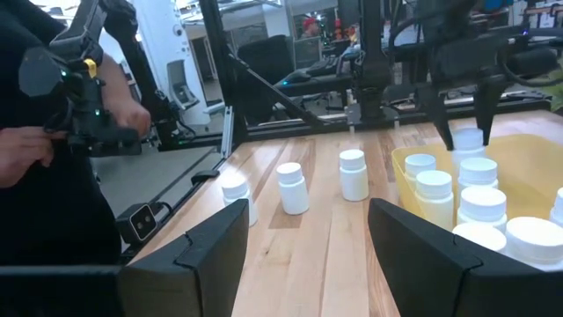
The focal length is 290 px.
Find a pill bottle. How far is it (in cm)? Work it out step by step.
Position in the image: (435, 195)
Endpoints: (417, 200), (453, 200)
Size in pixels = 453 - 417 = 36 px
Real size ≈ 3.8 cm
Depth = focal length · real size / size in pixels = 290 · 3.8 / 36 = 30.6 cm
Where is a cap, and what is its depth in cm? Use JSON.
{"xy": [484, 199], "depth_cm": 26.4}
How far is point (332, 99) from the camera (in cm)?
123.7
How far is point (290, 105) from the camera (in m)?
0.744
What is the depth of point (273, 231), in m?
0.401
